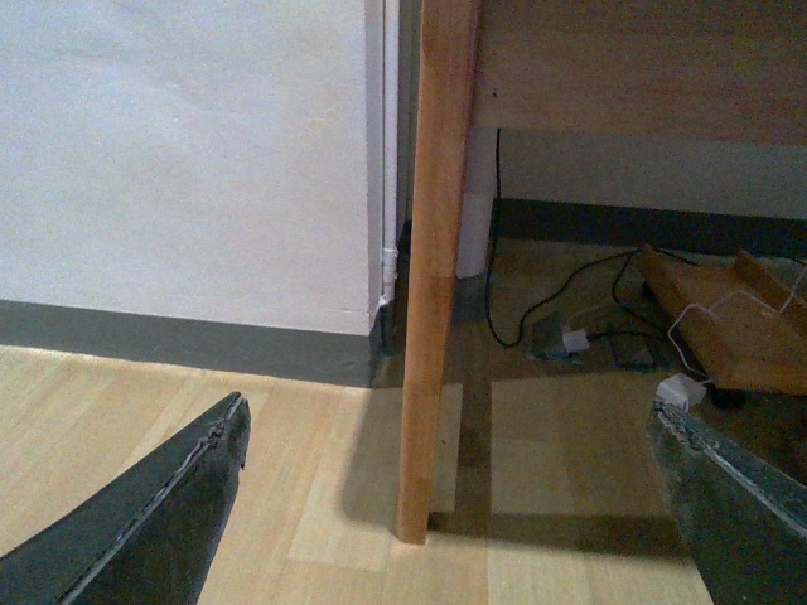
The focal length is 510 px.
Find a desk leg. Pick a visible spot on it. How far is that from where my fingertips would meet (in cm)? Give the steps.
Where the fingertips would meet: pixel (447, 415), depth ≈ 10.2 cm
Desk leg: pixel (449, 19), depth ≈ 32.4 cm
Ahead = object depth - fingertip depth = 32.4 - 10.2 = 22.2 cm
Right of the fingertips ≈ 2.1 cm
Down from the fingertips ≈ -20.9 cm
Total distance = √(ahead² + right² + down²) = √(22.2² + 2.1² + (-20.9)²) = 30.6 cm
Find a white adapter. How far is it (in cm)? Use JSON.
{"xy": [679, 391], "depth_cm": 87.0}
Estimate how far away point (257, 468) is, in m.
0.739
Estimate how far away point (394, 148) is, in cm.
74.5
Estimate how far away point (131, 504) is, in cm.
6.9
